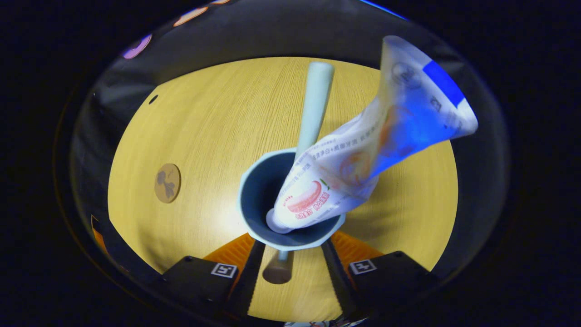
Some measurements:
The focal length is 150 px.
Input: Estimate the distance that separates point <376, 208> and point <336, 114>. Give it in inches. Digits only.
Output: 6.9
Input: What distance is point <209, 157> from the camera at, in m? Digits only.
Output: 0.207
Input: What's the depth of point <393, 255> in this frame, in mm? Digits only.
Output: 57
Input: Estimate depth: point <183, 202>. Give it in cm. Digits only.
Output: 18.7
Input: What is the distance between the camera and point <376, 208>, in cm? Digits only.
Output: 17.2
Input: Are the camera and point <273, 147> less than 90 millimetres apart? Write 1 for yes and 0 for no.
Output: 0
